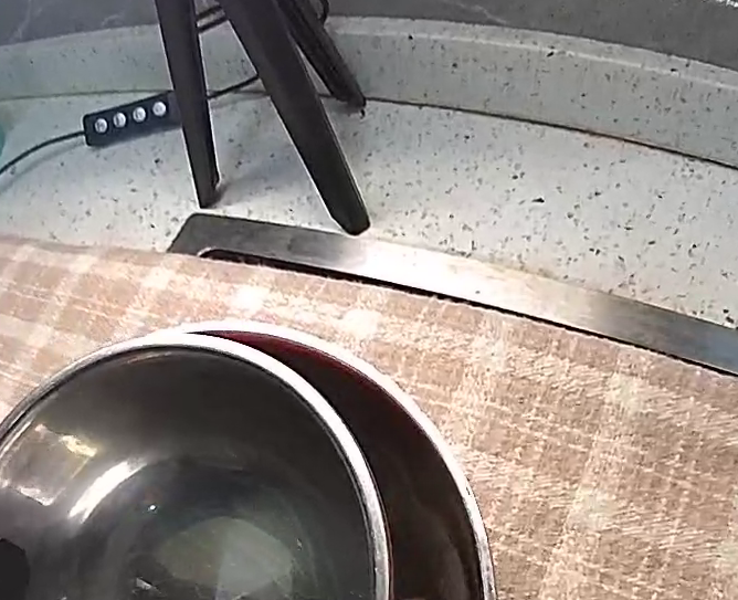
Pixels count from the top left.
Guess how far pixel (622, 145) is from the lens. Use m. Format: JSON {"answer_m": 0.316}
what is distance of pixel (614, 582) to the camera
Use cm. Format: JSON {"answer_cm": 17.5}
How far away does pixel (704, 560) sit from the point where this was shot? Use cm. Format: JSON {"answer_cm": 17.3}
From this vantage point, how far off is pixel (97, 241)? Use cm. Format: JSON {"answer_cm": 35.6}
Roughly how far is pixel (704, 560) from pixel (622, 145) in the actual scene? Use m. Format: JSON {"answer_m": 0.210}
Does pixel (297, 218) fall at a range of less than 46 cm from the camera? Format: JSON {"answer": true}
